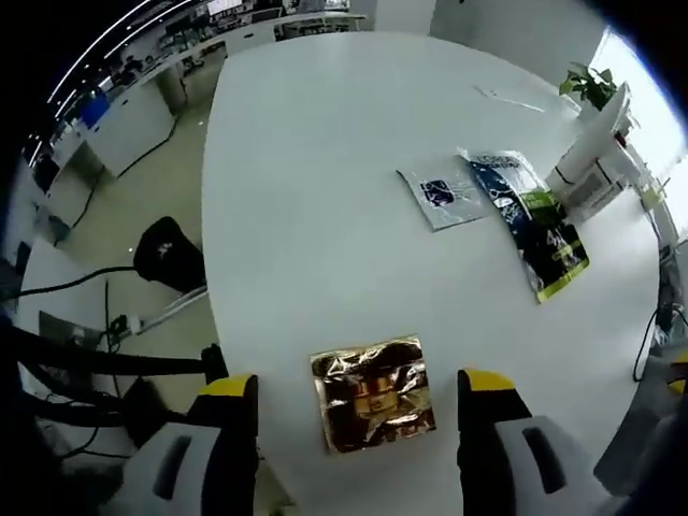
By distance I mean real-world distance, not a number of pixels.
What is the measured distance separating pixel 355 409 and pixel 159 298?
121.4cm

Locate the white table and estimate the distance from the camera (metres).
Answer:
(323, 215), 0.157 metres

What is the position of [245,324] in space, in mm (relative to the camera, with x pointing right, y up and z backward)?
(-69, -33, -129)

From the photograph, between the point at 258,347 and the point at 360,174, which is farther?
the point at 360,174

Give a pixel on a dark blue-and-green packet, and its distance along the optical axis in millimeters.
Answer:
[529, 218], 157 millimeters

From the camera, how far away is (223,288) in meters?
0.136

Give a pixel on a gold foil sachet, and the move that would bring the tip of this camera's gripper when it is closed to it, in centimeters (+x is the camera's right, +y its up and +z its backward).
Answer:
(373, 393), offset (1.4, -2.0, 0.7)

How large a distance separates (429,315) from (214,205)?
0.186m

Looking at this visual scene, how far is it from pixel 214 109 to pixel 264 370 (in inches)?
13.95

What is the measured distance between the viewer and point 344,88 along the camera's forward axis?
0.748ft

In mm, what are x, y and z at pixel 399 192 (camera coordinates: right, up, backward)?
(35, 61, -165)

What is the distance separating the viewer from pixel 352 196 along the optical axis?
0.163 m

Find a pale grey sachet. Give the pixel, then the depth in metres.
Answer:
[442,194], 0.167 metres

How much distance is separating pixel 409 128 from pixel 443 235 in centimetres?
13.0

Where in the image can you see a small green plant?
(588,82)

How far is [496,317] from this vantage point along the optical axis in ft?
0.440

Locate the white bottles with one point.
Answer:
[585, 149]

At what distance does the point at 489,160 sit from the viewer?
0.184 meters

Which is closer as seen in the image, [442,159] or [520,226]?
[520,226]

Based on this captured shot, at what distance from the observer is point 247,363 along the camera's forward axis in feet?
0.397

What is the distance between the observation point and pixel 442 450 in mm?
104

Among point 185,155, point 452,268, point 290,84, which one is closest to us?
point 452,268

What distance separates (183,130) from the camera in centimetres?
132.0
